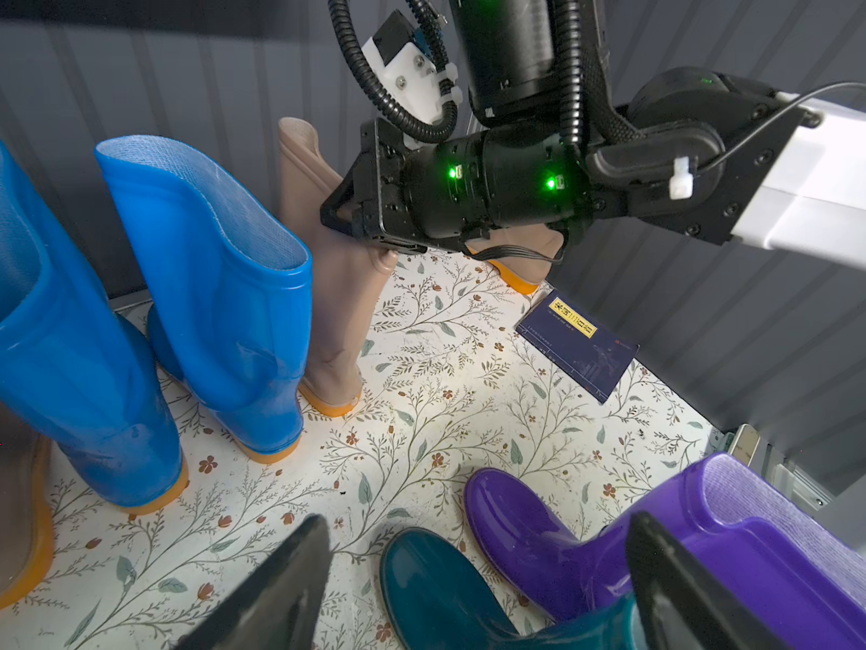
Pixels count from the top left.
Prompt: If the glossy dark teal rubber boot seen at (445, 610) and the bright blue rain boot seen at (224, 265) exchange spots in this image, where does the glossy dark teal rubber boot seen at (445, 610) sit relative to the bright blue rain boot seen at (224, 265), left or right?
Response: left

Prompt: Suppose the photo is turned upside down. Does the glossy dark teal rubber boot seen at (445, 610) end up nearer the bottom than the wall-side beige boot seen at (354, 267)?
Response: no

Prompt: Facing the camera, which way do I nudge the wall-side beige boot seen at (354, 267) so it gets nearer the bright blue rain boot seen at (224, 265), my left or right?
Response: right

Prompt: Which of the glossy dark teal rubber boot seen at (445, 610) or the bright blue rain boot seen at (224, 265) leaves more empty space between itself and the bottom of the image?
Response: the bright blue rain boot

